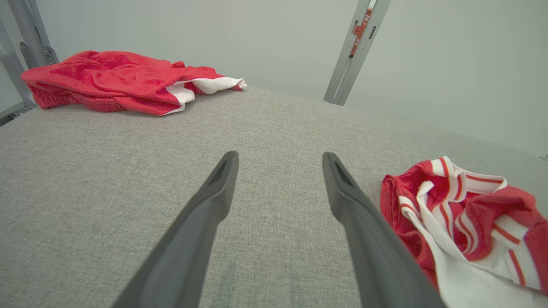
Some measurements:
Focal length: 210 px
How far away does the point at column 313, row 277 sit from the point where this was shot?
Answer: 6 in
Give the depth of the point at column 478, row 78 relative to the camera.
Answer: 26 in
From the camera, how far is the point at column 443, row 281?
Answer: 6 in
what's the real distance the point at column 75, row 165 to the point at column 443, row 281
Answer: 13 in
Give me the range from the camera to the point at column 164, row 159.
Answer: 9 in
